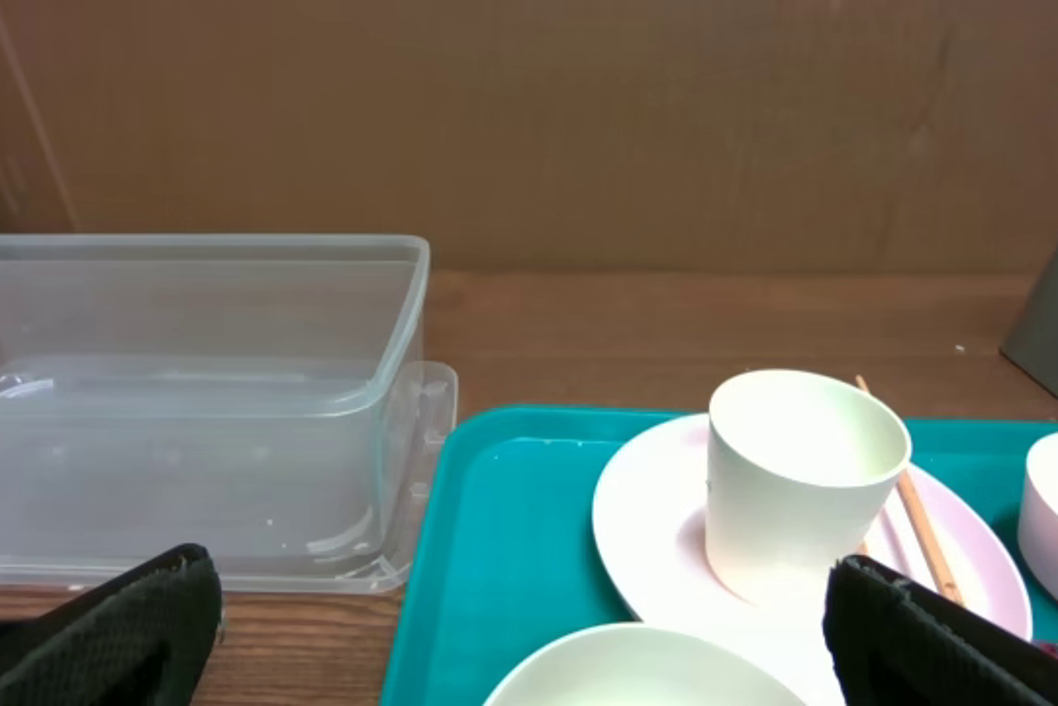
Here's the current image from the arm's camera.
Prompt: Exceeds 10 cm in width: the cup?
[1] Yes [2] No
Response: [2] No

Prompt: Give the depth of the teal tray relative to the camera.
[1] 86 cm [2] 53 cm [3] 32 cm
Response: [3] 32 cm

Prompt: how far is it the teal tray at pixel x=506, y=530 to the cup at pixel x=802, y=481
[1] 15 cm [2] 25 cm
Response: [1] 15 cm

